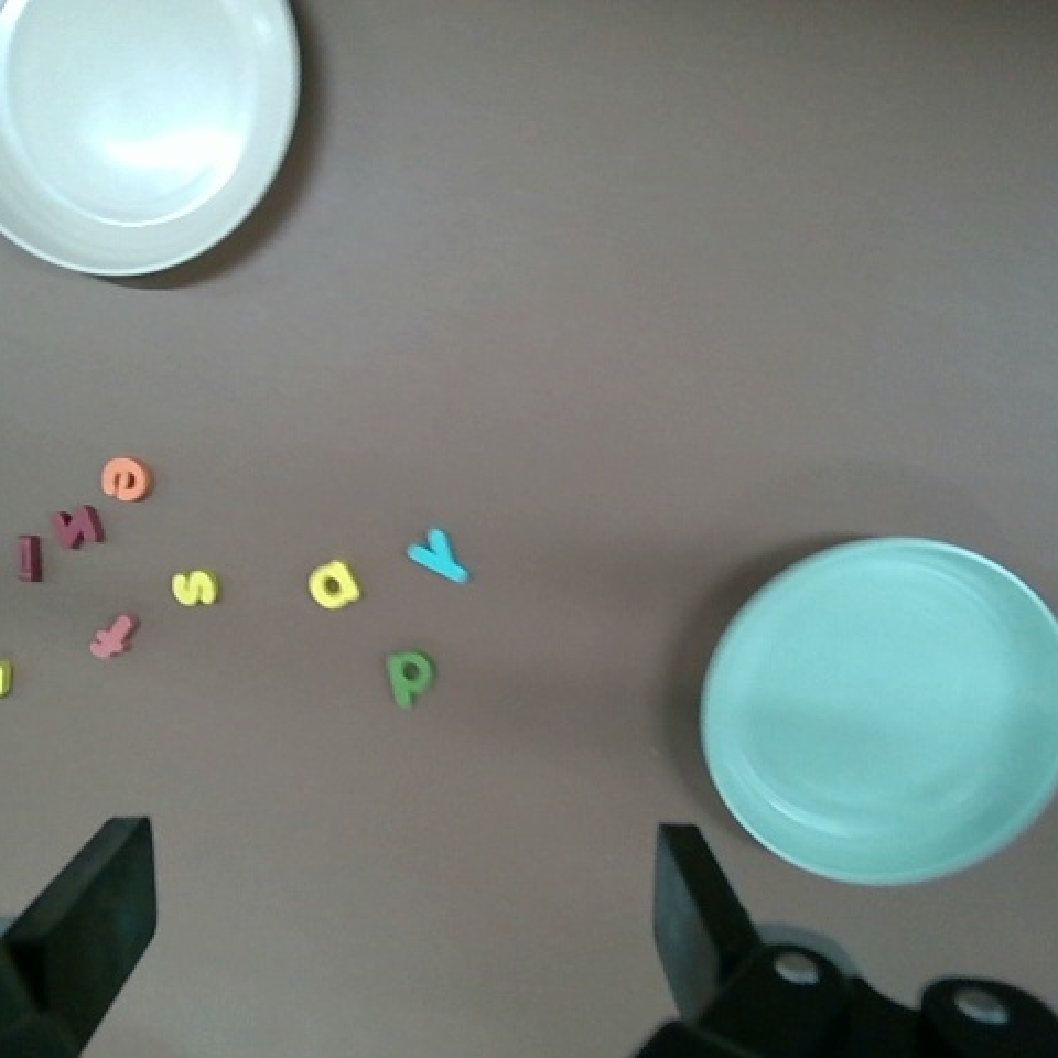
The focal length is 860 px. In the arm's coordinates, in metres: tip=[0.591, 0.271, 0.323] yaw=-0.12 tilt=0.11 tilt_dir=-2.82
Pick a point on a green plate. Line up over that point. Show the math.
Green plate: at (891, 693)
Spot straight below the gripper: (499, 544)
Gap right in the image: about 0.220 m
Gap up in the image: about -0.082 m
Image right, in the arm's axes = (cos(yaw), sin(yaw)) = (cos(-0.12), sin(-0.12)) = (0.993, -0.120)
Image up, in the arm's axes = (-sin(yaw), cos(yaw)) = (0.120, 0.993)
Move = gap right * image right + gap up * image up = 0.220 * (0.993, -0.120) + (-0.082) * (0.120, 0.993) = (0.209, -0.108) m
New position = tip + move = (0.591, 0.271) + (0.209, -0.108) = (0.800, 0.163) m
Distance to move = sqrt(0.209^2 + (-0.108)^2) = 0.235 m
Lined up before the move (within 0.02 m)? 0.235 >= 0.02, so no
